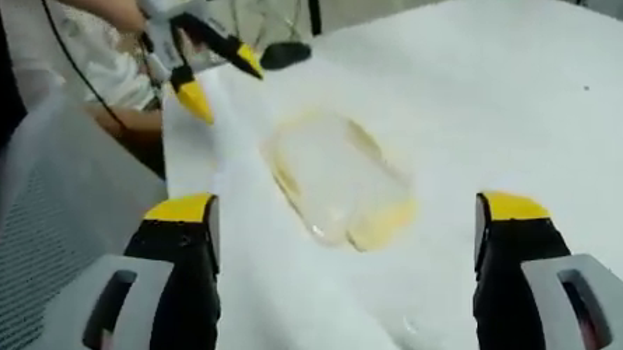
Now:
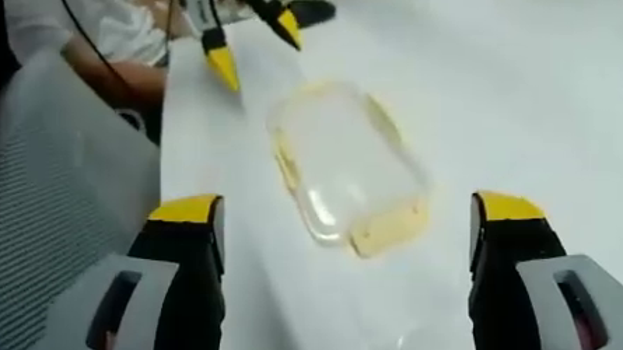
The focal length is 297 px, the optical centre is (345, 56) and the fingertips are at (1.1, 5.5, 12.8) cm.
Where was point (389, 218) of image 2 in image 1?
[382, 219]
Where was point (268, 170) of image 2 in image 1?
[268, 188]
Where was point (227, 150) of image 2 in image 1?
[229, 176]
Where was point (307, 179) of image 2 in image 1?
[305, 193]
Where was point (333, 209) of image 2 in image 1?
[331, 215]
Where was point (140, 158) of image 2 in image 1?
[149, 189]
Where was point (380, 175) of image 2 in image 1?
[368, 185]
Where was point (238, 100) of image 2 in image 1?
[234, 134]
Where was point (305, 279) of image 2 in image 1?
[314, 274]
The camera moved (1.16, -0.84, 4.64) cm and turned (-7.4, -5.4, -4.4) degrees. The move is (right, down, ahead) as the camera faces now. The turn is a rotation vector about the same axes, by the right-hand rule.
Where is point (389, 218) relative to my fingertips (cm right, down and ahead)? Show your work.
Match in image 1: (382, 219)
Lens distortion: large, but it has little effect on this depth
With the camera's turn undone = (382, 219) rotated by (7.4, 5.4, 4.4) degrees = (397, 177)
Disparity in y = 177 − 218 = -41 px
Pixels from centre = 177 − 56 = 121 px
Depth = (focal length × move down − pixels from centre × move ahead) / disparity = (297 × (-0.84) − 121 × 4.64) / (-41) = (-249.48 − 561.44) / (-41) = -810.92 / (-41) = 19.8 cm
Right of the camera ≈ 3.3 cm
Down from the camera ≈ 12.2 cm
Offset = (right, down, depth) − fingertips = (3.3, 12.2, 19.8) − (1.1, 5.5, 12.8) = (2.2, 6.7, 7.0) cm
Between the fingers? no
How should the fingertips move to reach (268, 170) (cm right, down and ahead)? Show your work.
Match in image 1: (268, 188)
Lens distortion: too large to triangulate
Estimated depth ≈ 24.9 cm
Right of the camera ≈ -7.0 cm
Down from the camera ≈ 10.3 cm
Offset = (right, down, depth) − fingertips = (-7.0, 10.3, 24.9) − (1.1, 5.5, 12.8) = (-8.1, 4.8, 12.1) cm
Between the fingers? no
